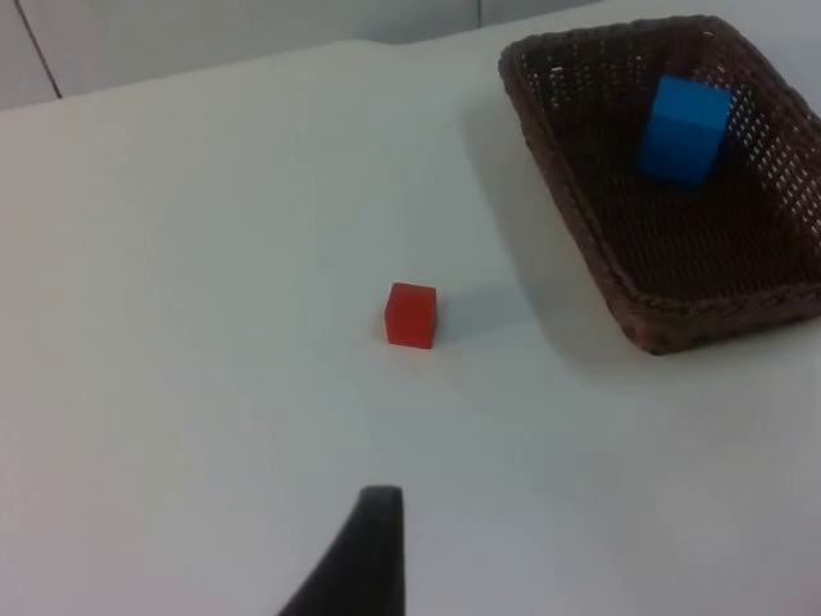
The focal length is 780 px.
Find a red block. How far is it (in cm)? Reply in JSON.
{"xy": [412, 304], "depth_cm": 47.9}
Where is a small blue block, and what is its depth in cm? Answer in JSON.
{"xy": [690, 112], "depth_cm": 53.9}
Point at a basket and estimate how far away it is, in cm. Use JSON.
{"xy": [713, 262], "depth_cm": 52.1}
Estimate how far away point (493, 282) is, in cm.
53.1
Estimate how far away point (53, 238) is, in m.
0.577
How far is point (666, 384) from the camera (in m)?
0.472
